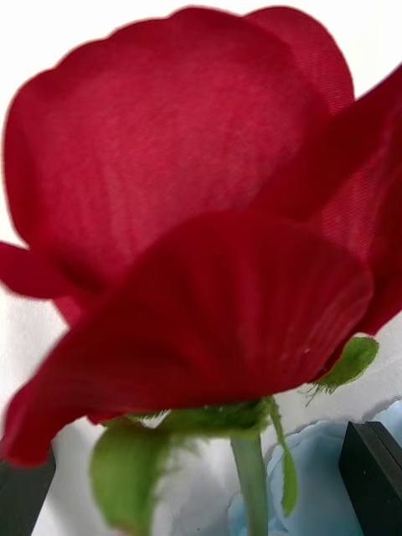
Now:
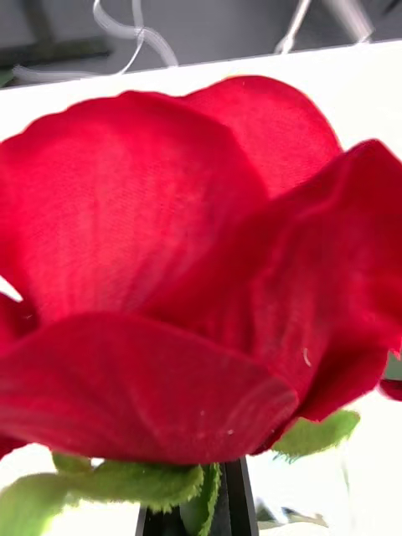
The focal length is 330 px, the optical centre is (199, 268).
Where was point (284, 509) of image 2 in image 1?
out of view
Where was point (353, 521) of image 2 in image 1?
out of view
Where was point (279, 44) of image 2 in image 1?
out of view
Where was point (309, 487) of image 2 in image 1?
out of view
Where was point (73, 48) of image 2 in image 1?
out of view
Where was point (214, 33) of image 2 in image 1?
out of view
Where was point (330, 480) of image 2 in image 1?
out of view
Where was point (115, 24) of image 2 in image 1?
out of view
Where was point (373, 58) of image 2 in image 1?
out of view
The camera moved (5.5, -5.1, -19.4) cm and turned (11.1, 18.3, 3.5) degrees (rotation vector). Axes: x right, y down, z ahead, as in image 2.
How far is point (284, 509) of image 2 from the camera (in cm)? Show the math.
Match in image 1: out of view, so can't triangulate
Depth ~ 31.4 cm
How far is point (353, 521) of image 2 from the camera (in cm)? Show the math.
Match in image 1: out of view, so can't triangulate
Depth ~ 33.2 cm
